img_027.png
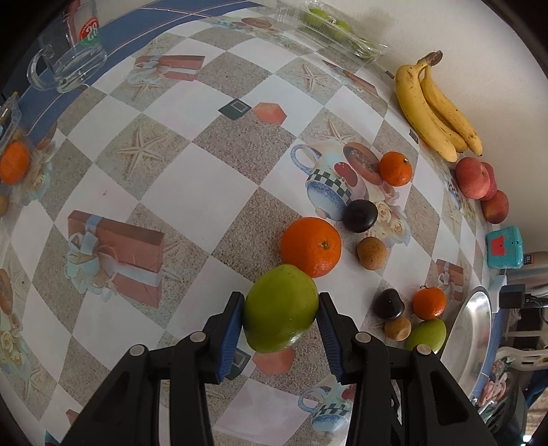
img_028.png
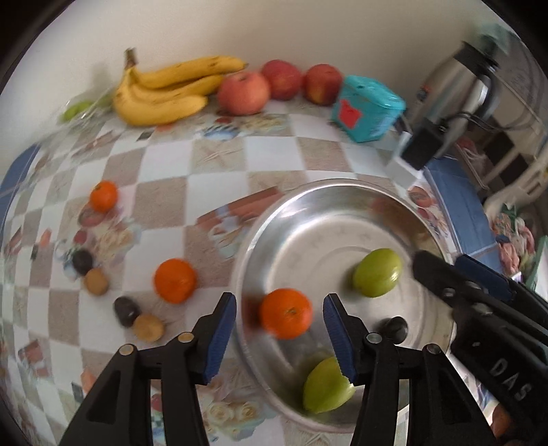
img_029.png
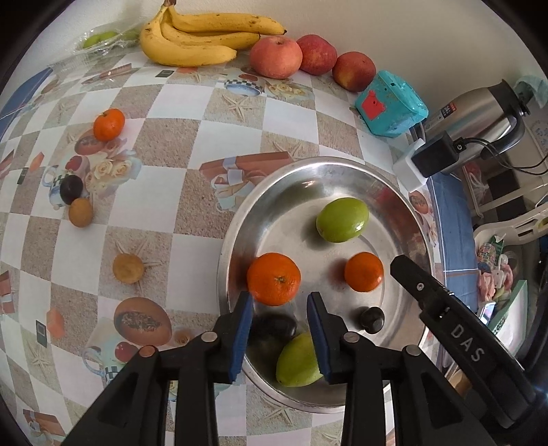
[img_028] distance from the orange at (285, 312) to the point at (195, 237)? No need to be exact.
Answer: approx 106 millimeters
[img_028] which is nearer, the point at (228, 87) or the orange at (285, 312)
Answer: The orange at (285, 312) is closest.
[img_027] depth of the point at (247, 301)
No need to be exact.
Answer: 104 millimeters from the camera.
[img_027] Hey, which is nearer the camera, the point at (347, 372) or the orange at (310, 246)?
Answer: The point at (347, 372) is the nearer one.
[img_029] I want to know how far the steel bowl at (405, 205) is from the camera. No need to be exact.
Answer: 201 millimeters or so.
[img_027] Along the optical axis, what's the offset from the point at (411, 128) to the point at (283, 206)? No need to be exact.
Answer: -77 millimeters.
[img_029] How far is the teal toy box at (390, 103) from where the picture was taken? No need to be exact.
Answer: Depth: 203 millimeters.
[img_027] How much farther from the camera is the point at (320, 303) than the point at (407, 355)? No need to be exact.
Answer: 37 millimeters, approximately.
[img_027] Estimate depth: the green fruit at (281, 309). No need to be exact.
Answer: It's about 95 millimeters away.
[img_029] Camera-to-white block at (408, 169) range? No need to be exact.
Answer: Roughly 236 millimeters.
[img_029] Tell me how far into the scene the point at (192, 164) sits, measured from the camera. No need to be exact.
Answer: It's roughly 171 millimeters from the lens.
